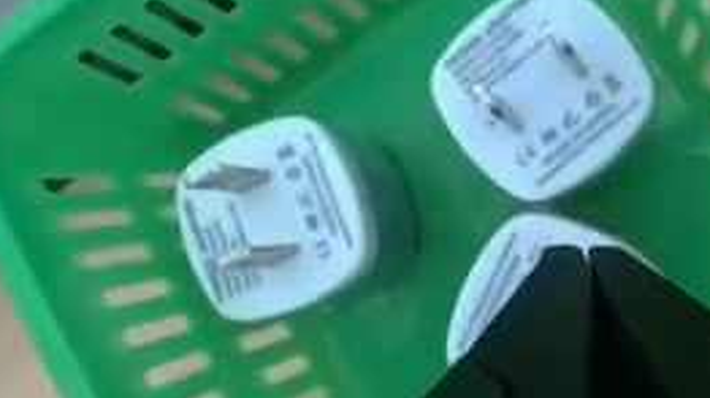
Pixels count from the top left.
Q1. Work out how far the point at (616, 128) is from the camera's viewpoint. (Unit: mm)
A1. approximately 123 mm

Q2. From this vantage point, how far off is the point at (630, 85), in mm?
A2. approximately 122 mm

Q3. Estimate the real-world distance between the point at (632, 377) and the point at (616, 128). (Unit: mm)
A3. approximately 52 mm

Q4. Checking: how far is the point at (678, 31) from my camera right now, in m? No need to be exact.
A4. approximately 0.14 m

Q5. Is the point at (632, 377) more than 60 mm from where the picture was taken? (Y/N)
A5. Y

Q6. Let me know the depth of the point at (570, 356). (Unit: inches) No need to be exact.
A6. approximately 3 in

